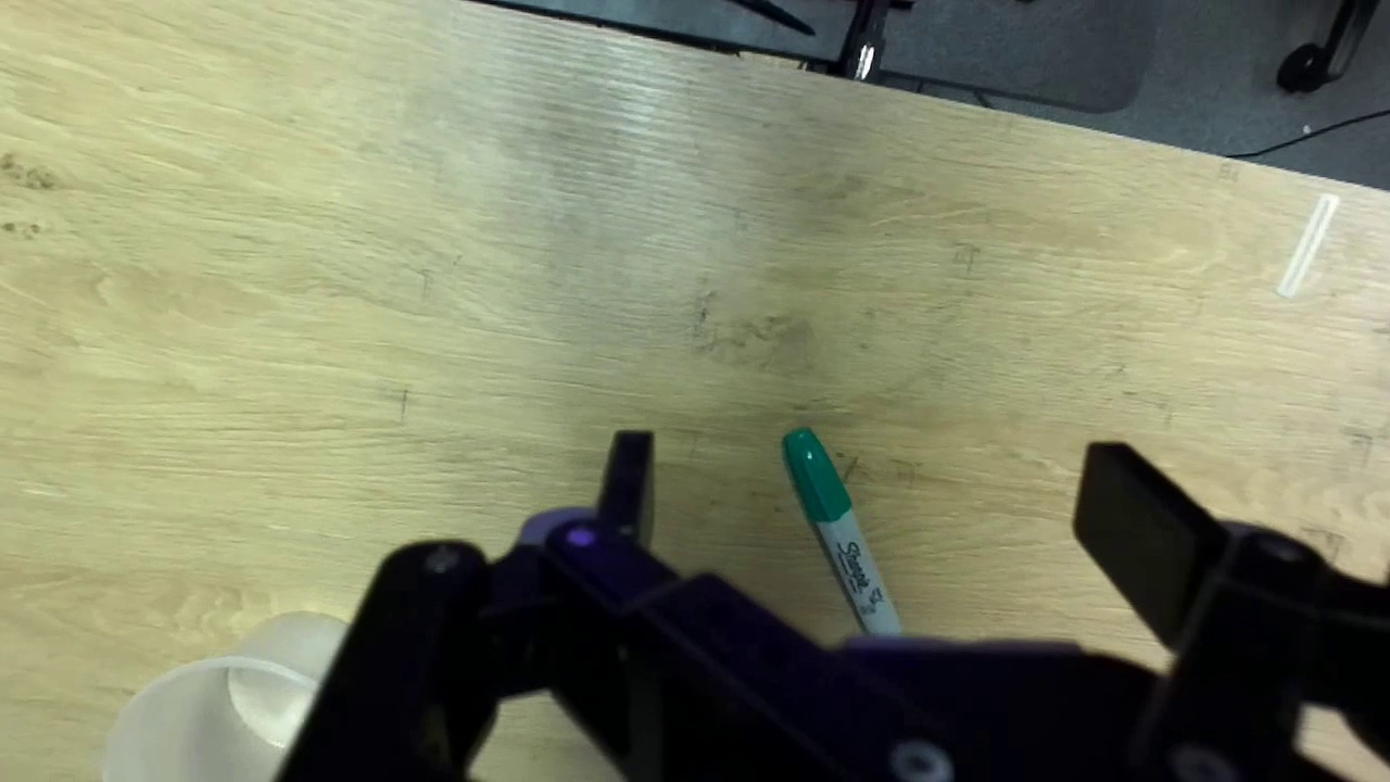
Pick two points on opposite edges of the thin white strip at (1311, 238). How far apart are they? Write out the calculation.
Real span ~ 5.8 cm
Endpoints: (1284, 296), (1332, 195)
Span in the image = sqrt((1332 - 1284)**2 + (296 - 195)**2) = 112 px
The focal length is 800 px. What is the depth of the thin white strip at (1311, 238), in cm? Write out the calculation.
Distance from the camera = focal length * real span / span in the image = 800 * 5.8 / 112 = 41.4 cm
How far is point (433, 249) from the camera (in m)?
0.403
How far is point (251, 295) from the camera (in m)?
0.402
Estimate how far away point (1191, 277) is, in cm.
43.5
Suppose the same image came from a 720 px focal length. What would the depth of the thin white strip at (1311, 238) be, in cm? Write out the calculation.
Distance from the camera = focal length * real span / span in the image = 720 * 5.8 / 112 = 37.3 cm
